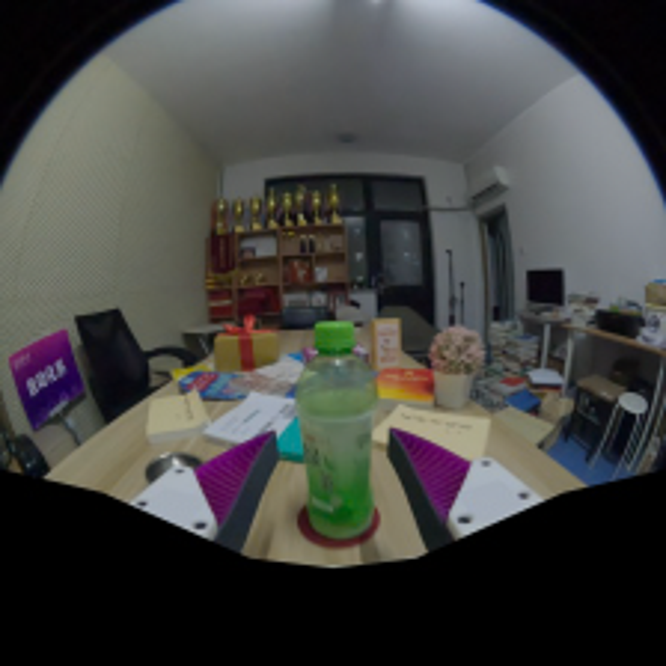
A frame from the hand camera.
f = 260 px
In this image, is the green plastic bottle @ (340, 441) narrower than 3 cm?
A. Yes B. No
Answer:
B. No
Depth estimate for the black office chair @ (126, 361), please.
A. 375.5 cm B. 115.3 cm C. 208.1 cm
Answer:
B. 115.3 cm
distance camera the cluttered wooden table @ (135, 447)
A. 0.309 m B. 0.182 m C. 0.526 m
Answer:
A. 0.309 m
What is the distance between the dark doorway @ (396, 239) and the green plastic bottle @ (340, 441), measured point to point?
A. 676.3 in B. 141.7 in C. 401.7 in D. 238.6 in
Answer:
B. 141.7 in
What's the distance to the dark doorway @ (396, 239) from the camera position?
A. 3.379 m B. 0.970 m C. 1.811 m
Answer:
A. 3.379 m
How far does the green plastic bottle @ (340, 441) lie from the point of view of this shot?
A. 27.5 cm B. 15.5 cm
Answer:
B. 15.5 cm
